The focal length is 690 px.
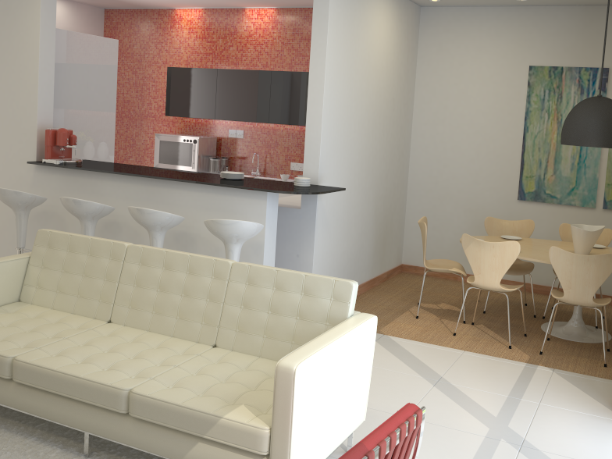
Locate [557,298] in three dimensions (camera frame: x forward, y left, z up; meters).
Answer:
(5.58, -2.05, -0.56)

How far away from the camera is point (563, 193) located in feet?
24.4

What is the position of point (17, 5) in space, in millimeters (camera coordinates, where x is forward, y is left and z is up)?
(6594, 2754, 2145)

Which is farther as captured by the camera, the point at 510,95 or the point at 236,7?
the point at 236,7

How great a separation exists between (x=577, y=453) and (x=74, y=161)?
4.96m

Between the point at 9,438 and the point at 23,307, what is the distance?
1057 mm

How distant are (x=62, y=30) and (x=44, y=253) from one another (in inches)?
125

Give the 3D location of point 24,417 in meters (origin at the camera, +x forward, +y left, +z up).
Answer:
(4.07, 1.58, -1.05)

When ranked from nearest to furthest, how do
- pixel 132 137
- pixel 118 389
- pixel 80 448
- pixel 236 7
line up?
pixel 118 389 → pixel 80 448 → pixel 236 7 → pixel 132 137

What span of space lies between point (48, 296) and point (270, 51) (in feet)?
17.1

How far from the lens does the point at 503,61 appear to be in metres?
7.59

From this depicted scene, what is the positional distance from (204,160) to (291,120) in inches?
56.0

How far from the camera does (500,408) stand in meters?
4.53

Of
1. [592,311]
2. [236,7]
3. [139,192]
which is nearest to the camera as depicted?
[139,192]

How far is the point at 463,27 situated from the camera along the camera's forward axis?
775cm

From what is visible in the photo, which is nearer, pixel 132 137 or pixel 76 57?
pixel 76 57

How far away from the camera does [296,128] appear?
888 centimetres

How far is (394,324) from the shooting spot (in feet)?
20.6

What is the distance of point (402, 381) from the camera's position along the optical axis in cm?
492

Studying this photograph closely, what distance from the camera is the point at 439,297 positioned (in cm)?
731

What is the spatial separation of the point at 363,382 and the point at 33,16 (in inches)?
193

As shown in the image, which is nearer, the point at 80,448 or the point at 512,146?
the point at 80,448

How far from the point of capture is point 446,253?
26.8ft
